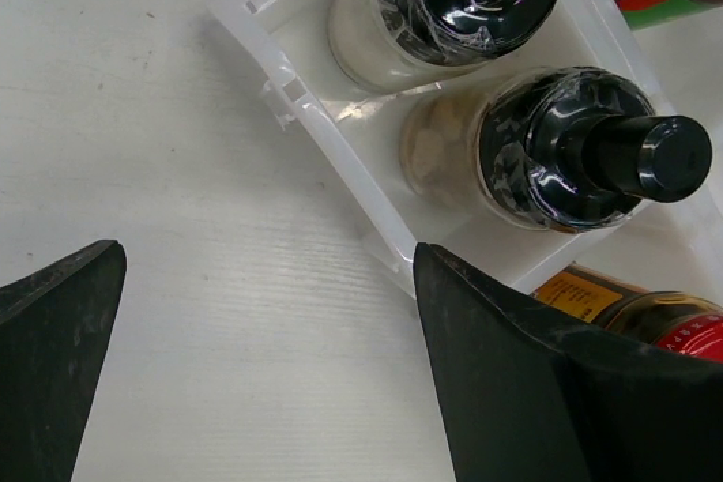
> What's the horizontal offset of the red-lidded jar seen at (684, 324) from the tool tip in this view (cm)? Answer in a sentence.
With respect to the gripper tips, the lateral displacement of the red-lidded jar seen at (684, 324) is 14.0cm right.
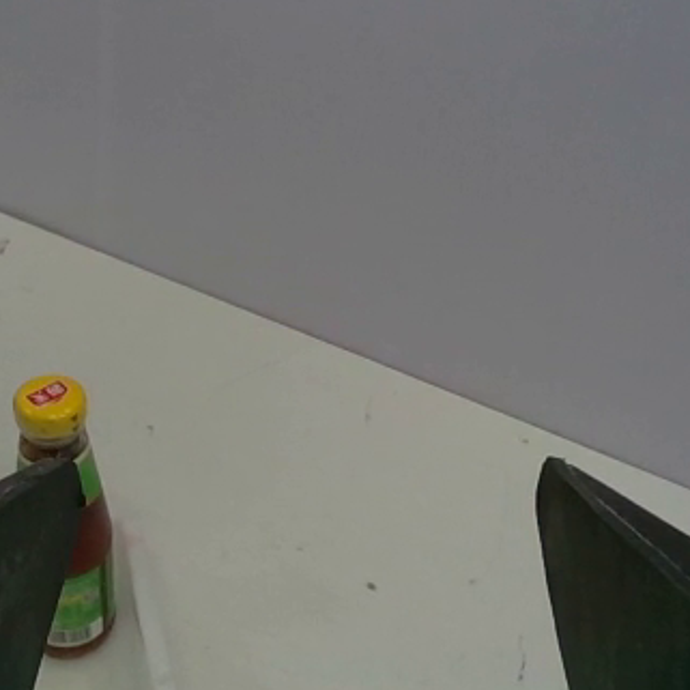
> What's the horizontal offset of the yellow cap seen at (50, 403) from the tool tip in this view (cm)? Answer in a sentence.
With respect to the gripper tips, the lateral displacement of the yellow cap seen at (50, 403) is 12.8cm left.
